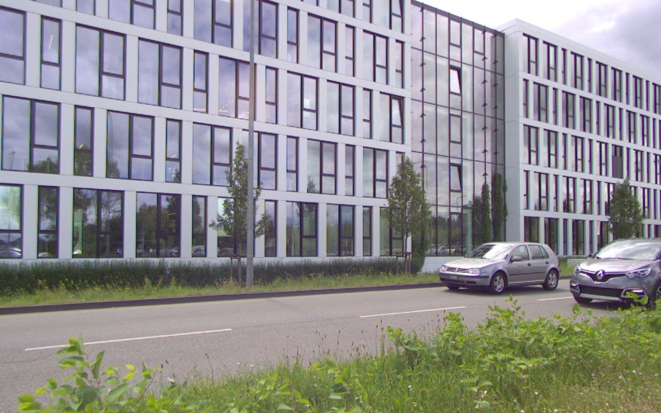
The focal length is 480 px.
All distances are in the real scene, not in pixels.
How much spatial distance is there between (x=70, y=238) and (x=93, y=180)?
270 cm

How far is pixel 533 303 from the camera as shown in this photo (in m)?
11.0

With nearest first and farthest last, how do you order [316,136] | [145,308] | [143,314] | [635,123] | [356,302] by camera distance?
[143,314] → [145,308] → [356,302] → [316,136] → [635,123]

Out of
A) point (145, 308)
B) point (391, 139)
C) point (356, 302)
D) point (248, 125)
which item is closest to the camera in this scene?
point (145, 308)

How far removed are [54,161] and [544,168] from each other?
36358 mm

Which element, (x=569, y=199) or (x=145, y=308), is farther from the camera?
(x=569, y=199)

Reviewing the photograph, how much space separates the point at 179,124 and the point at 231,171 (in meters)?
5.13

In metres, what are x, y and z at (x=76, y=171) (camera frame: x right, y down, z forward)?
(-11.22, -1.48, 20.43)

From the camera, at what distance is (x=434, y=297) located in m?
11.7

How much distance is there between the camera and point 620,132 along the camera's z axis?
48.9m

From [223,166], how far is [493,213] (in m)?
25.4

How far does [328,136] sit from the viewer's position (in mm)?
28412

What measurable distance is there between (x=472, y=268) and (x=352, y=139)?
16644 mm

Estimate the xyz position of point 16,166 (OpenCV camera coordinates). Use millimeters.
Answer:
(-13095, -1605, 19117)

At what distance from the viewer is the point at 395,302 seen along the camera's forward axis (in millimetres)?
10661

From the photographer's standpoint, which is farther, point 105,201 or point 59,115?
point 105,201

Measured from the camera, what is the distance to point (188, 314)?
8712mm

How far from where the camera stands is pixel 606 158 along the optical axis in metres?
47.2

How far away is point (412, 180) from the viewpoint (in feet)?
82.8

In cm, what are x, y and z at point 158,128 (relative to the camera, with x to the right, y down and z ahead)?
(-828, -358, 2256)

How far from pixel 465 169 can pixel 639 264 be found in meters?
27.0

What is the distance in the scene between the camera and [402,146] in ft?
105

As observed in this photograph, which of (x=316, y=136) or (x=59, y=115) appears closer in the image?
(x=59, y=115)
